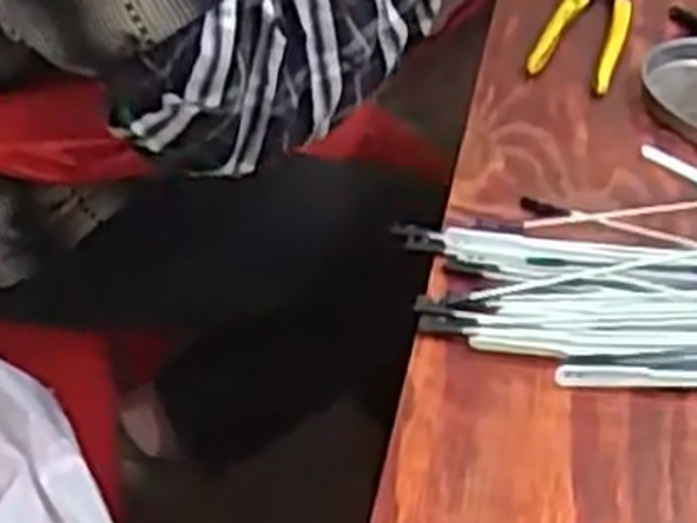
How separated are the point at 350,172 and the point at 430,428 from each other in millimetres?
474

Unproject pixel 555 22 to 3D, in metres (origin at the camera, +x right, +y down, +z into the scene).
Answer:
(0.148, -0.171, 0.857)

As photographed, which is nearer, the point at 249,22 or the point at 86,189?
the point at 249,22

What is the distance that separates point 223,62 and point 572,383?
0.842ft

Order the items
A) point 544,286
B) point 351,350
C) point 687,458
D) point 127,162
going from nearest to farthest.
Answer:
point 687,458 < point 544,286 < point 127,162 < point 351,350

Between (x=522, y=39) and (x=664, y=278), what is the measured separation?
0.278 meters

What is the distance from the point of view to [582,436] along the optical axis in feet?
1.839

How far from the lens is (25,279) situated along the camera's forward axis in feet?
2.932

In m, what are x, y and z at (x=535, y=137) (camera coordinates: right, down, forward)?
(0.116, -0.077, 0.748)

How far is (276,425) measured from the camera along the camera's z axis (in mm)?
1095

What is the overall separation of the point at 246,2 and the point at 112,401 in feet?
1.790

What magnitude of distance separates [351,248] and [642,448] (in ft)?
1.378

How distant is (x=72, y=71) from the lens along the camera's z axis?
0.693 meters

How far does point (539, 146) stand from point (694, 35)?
201 millimetres

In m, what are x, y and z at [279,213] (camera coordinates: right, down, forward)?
(-0.053, -0.038, 0.964)

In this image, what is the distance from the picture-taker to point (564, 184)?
71.5 cm

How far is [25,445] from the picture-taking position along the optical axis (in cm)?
86.0

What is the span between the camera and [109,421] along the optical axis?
1.100m

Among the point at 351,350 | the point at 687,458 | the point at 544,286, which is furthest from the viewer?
the point at 351,350

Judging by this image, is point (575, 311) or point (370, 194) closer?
point (575, 311)

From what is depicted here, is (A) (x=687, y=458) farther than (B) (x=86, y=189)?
No

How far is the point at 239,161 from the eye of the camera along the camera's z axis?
28.74 inches

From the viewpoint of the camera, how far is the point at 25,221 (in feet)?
2.830
